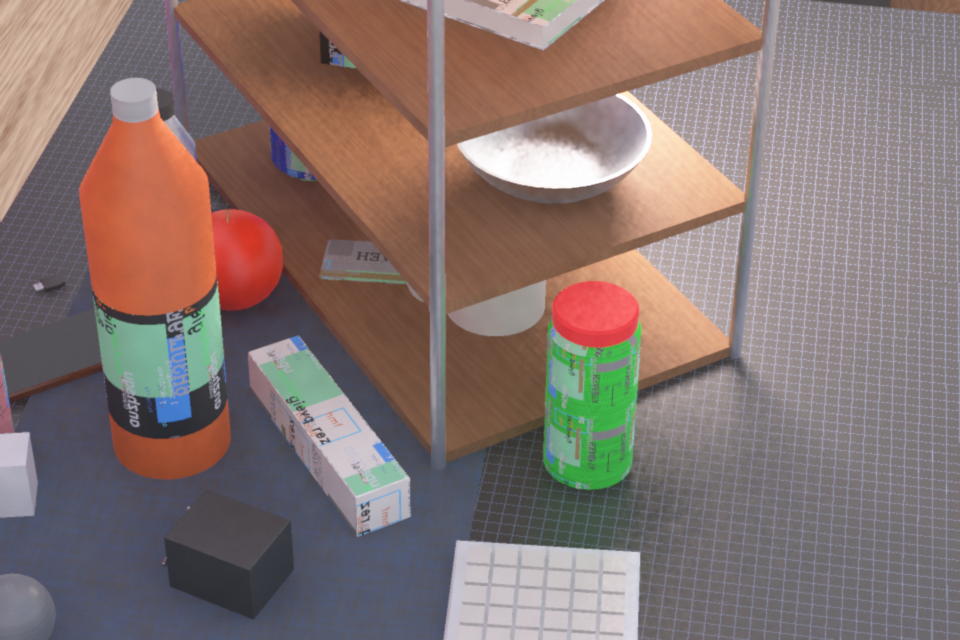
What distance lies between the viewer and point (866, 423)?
63.25 inches

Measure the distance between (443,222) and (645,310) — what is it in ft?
1.059

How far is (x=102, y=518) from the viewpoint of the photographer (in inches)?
59.71

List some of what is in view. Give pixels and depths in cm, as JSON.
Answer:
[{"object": "plug", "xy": [50, 283], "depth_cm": 172.7}, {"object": "jar", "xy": [591, 384], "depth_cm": 147.5}]

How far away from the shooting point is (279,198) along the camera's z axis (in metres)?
1.813

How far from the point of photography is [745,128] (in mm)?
1926

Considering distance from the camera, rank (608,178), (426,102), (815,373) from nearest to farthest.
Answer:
(426,102) < (608,178) < (815,373)

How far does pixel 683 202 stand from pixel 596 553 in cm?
27.9

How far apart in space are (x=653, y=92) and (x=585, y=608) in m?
0.688

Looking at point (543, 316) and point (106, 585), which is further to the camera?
point (543, 316)

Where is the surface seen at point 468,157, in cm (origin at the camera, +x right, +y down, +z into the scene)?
(-0.8, -12.0, 154.3)

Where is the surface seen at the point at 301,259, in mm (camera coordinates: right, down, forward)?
(-149, -50, 1745)

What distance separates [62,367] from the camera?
163.6cm

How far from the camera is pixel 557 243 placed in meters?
1.528

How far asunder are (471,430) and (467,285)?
14.1cm

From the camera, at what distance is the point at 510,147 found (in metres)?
1.615

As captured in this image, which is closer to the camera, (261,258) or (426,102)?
(426,102)

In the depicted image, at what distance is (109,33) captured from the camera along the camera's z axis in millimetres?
3844
